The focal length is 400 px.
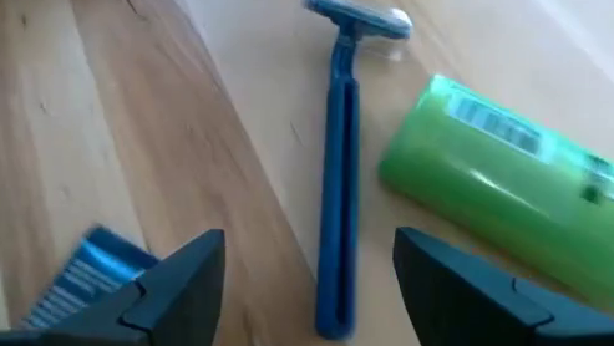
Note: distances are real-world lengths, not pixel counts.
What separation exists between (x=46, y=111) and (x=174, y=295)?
0.358 ft

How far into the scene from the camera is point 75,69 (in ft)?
0.473

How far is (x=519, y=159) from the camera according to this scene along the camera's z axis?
113 millimetres

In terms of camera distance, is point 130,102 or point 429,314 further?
point 130,102

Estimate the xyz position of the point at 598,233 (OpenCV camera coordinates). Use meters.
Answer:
(0.074, 0.015, 0.107)

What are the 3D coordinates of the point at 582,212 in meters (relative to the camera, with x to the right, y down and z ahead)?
(0.071, 0.010, 0.108)

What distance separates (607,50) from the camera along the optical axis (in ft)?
0.537

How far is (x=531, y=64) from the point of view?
6.24 inches

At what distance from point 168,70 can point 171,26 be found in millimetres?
21

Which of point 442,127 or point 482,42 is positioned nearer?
point 442,127

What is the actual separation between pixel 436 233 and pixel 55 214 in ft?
0.399

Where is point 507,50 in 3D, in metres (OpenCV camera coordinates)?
(0.077, -0.047, 0.160)

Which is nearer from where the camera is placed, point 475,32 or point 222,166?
point 222,166

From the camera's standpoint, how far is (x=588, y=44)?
164 millimetres

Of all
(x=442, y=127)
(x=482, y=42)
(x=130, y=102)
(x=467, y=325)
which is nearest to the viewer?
(x=467, y=325)

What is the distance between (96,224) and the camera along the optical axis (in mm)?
123

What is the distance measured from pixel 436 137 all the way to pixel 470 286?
2.14 inches

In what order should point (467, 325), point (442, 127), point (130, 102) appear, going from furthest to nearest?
point (130, 102) → point (442, 127) → point (467, 325)

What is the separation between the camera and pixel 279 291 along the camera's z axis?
11.9cm

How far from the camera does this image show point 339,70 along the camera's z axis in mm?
147

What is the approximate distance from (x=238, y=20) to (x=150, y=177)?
7.2 centimetres

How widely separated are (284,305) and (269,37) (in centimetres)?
9.9

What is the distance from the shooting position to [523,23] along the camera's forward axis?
0.546 feet
